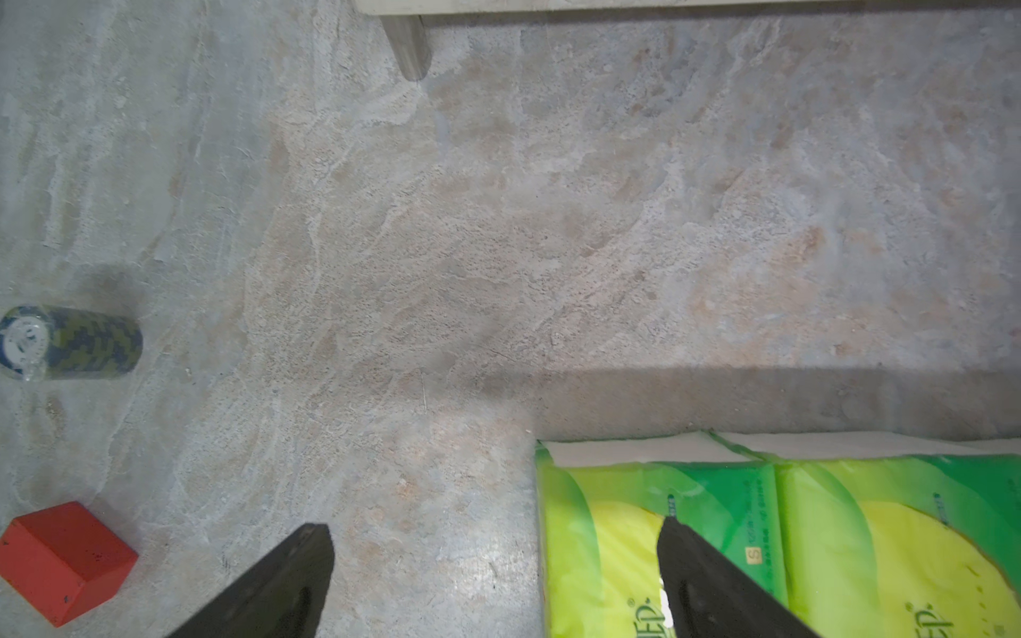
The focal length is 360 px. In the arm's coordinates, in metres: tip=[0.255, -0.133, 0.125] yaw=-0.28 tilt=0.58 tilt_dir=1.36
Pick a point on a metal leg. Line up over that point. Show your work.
Metal leg: at (406, 30)
Spot straight below the gripper: (507, 445)
Gap right in the picture ≈ -0.055 m
Gap up in the picture ≈ 0.218 m
Picture right, in the arm's axes = (cos(yaw), sin(yaw)) = (cos(-0.28), sin(-0.28)) = (0.961, -0.276)
Picture up, in the arm's axes = (-sin(yaw), cos(yaw)) = (0.276, 0.961)
Move = gap right × picture right + gap up × picture up = -0.055 × (0.961, -0.276) + 0.218 × (0.276, 0.961) = (0.007, 0.225) m
Goal = tip + move = (0.255, -0.133) + (0.007, 0.225) = (0.262, 0.092) m
Length of the move = √(0.007² + 0.225²) = 0.225 m
Lined up already (within 0.02 m)? 0.225 ≥ 0.02, so no
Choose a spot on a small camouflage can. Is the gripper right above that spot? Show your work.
Small camouflage can: at (97, 337)
Spot straight below the gripper: (507, 445)
Gap right in the picture ≈ -0.239 m
Gap up in the picture ≈ 0.059 m
Picture right, in the arm's axes = (cos(yaw), sin(yaw)) = (cos(-0.28), sin(-0.28)) = (0.961, -0.276)
Picture up, in the arm's axes = (-sin(yaw), cos(yaw)) = (0.276, 0.961)
Move = gap right × picture right + gap up × picture up = -0.239 × (0.961, -0.276) + 0.059 × (0.276, 0.961) = (-0.213, 0.123) m
Goal = tip + move = (0.255, -0.133) + (-0.213, 0.123) = (0.042, -0.010) m
Length of the move = √((-0.213)² + 0.123²) = 0.246 m
Lined up (within 0.02 m)? 0.246 ≥ 0.02, so no
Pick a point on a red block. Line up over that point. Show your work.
Red block: at (83, 568)
Spot straight below the gripper: (507, 445)
Gap right in the picture ≈ -0.237 m
Gap up in the picture ≈ -0.061 m
Picture right, in the arm's axes = (cos(yaw), sin(yaw)) = (cos(-0.28), sin(-0.28)) = (0.961, -0.276)
Picture up, in the arm's axes = (-sin(yaw), cos(yaw)) = (0.276, 0.961)
Move = gap right × picture right + gap up × picture up = -0.237 × (0.961, -0.276) + (-0.061) × (0.276, 0.961) = (-0.245, 0.007) m
Goal = tip + move = (0.255, -0.133) + (-0.245, 0.007) = (0.010, -0.126) m
Length of the move = √((-0.245)² + 0.007²) = 0.245 m
Lined up already (within 0.02 m)? 0.245 ≥ 0.02, so no
